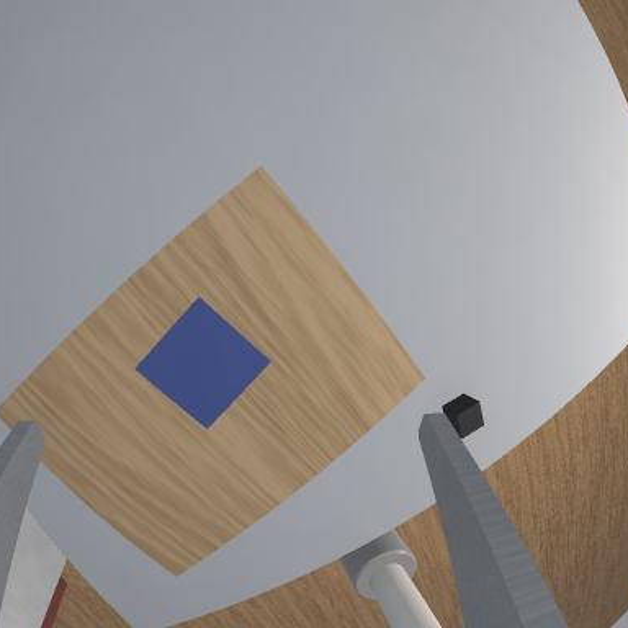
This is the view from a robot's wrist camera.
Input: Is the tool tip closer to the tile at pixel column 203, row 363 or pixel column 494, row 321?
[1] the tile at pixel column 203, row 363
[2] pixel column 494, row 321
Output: 1
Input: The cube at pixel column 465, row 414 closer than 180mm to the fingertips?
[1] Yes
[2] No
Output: 2
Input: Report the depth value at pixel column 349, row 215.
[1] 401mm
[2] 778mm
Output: 1
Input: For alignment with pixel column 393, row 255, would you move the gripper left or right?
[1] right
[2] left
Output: 1
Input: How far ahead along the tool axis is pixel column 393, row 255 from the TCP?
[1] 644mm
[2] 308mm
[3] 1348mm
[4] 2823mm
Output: 2
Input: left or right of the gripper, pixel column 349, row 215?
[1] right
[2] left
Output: 1
